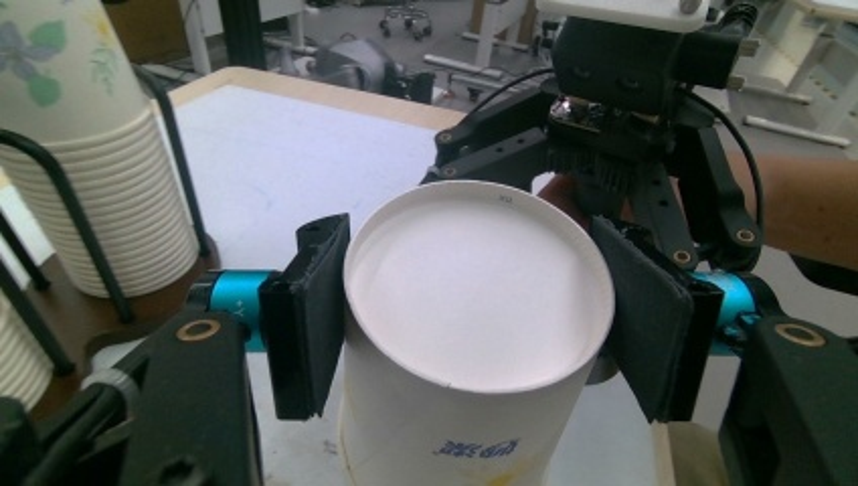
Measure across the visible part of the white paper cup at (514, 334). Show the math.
Physical size ≈ 4.9 cm
Edge pixels: (347, 334), (606, 334)
Size in the image = 606 − 347 = 259 px
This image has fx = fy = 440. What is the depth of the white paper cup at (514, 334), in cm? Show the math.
Distance = focal length × physical size / size in the image = 440 × 4.9 / 259 = 8.3 cm
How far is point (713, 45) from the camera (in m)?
0.141
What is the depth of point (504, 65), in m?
2.763
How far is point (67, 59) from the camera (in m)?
0.189
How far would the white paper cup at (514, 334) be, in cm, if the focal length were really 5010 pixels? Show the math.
Distance = focal length × physical size / size in the image = 5010 × 4.9 / 259 = 94.8 cm
